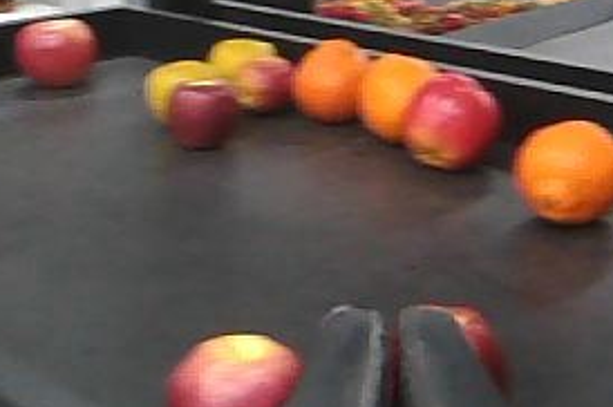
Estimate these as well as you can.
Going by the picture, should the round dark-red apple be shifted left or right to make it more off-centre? Left.
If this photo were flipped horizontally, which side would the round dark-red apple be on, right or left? Right.
